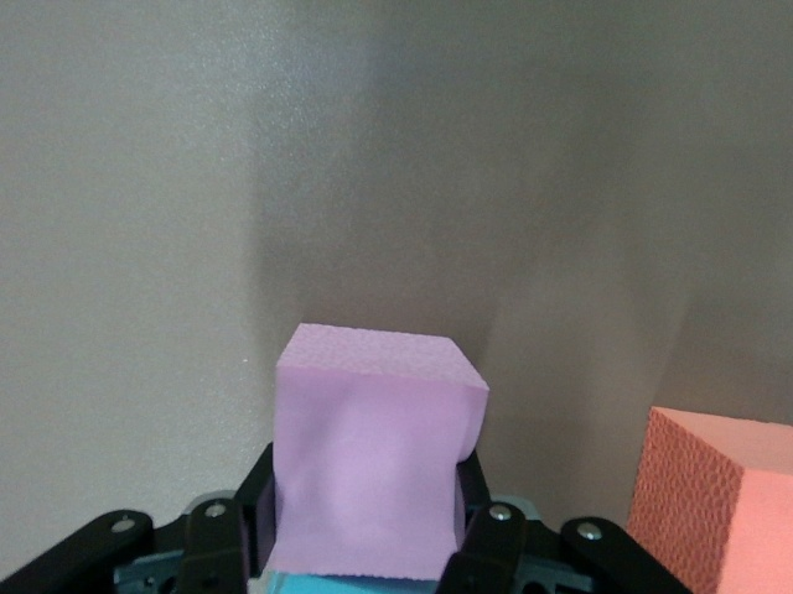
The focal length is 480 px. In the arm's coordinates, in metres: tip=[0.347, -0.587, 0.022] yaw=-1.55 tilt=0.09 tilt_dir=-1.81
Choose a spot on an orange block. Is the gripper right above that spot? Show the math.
Orange block: at (720, 500)
Spot straight below the gripper: (370, 483)
Offset right in the image ≈ 0.115 m
Offset up in the image ≈ -0.005 m
Image right, in the arm's axes = (cos(yaw), sin(yaw)) = (cos(-1.55), sin(-1.55)) = (0.021, -1.000)
Image up, in the arm's axes = (-sin(yaw), cos(yaw)) = (1.000, 0.021)
Move = offset right × image right + offset up × image up = 0.115 × (0.021, -1.000) + (-0.005) × (1.000, 0.021) = (-0.003, -0.115) m
New position = tip + move = (0.347, -0.587) + (-0.003, -0.115) = (0.344, -0.702) m
Distance to move = √((-0.003)² + (-0.115)²) = 0.115 m
Lined up (within 0.02 m)? 0.115 ≥ 0.02, so no
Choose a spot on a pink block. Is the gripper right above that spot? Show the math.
Pink block: at (373, 434)
Spot straight below the gripper: (370, 483)
Offset right in the image ≈ 0.001 m
Offset up in the image ≈ 0.029 m
Image right, in the arm's axes = (cos(yaw), sin(yaw)) = (cos(-1.55), sin(-1.55)) = (0.021, -1.000)
Image up, in the arm's axes = (-sin(yaw), cos(yaw)) = (1.000, 0.021)
Move = offset right × image right + offset up × image up = 0.001 × (0.021, -1.000) + 0.029 × (1.000, 0.021) = (0.029, 0.000) m
New position = tip + move = (0.347, -0.587) + (0.029, 0.000) = (0.376, -0.587) m
Distance to move = √(0.029² + 0.000²) = 0.029 m
Lined up (within 0.02 m)? 0.029 ≥ 0.02, so no
